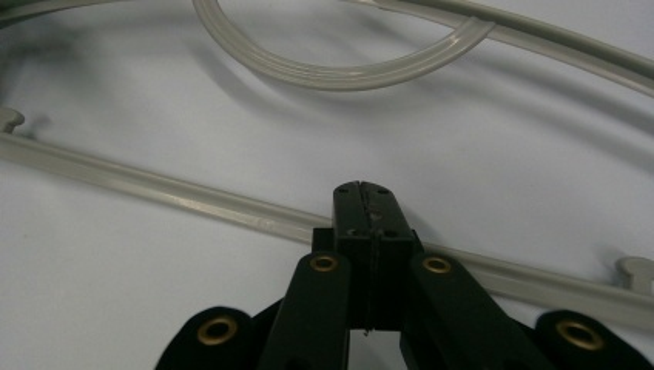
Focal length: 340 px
the spot at pixel (164, 255) rearward offset from the spot at pixel (364, 187) (m) = 0.022
distance from the spot at pixel (613, 144) to the spot at pixel (128, 245) (m) = 0.186
direct distance the spot at pixel (582, 204)–the spot at pixel (520, 267) (m) = 0.037
estimated depth of the spot at pixel (520, 267) (m) = 0.105
distance camera to the spot at pixel (128, 245) (m) = 0.121
the spot at pixel (582, 204) range from camera (m) = 0.118
the spot at pixel (613, 144) camera distance (m) = 0.128
